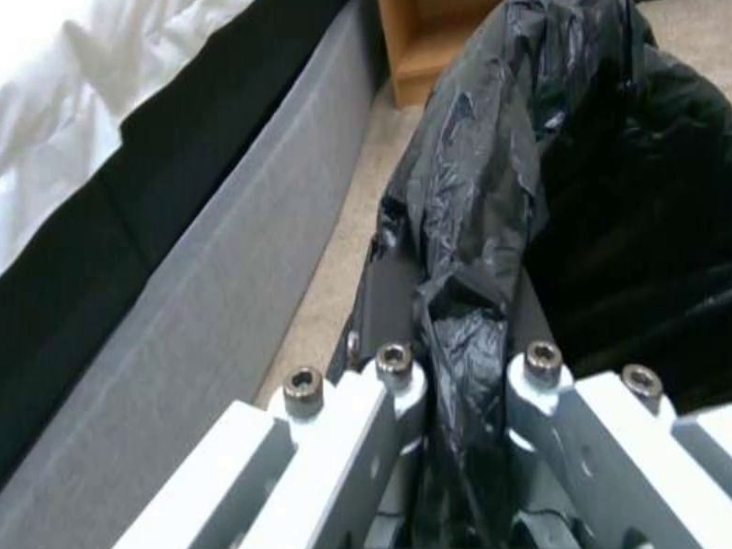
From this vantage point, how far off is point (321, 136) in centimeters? about 79.1 cm
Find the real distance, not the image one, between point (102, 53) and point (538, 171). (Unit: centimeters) about 39.4 cm
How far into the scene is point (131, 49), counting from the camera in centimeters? about 41.6 cm
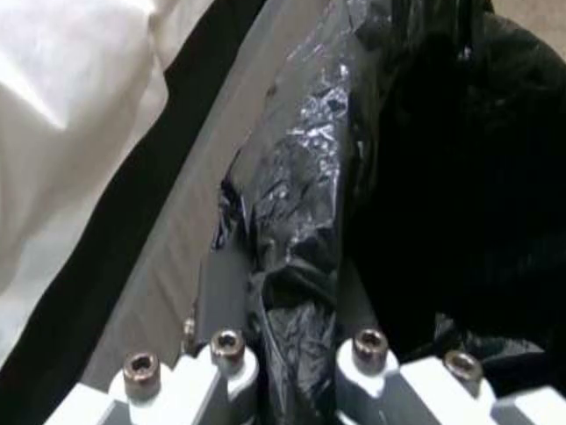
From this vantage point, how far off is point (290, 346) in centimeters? about 9.7 cm
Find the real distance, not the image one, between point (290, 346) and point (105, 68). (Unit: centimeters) about 29.2 cm
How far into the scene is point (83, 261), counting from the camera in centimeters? about 37.7 cm
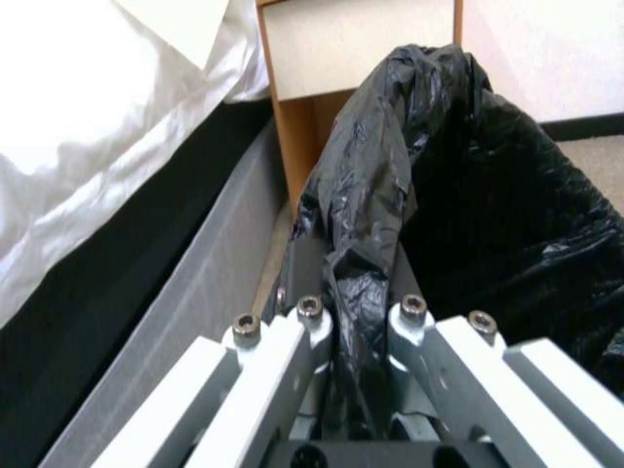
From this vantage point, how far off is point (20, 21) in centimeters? about 26.4 cm
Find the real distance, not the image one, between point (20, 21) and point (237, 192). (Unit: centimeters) about 43.4 cm
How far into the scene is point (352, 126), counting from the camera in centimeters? about 12.9 cm
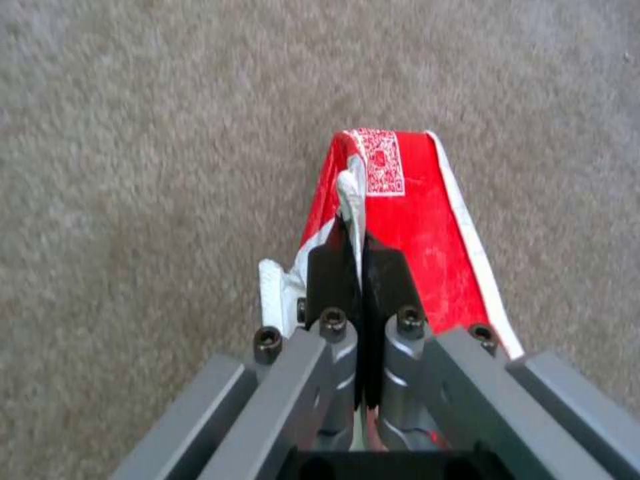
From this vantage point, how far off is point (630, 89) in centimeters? about 27.2 cm
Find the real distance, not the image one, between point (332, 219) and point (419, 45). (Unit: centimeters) about 12.7 cm
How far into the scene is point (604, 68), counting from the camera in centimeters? about 27.0 cm
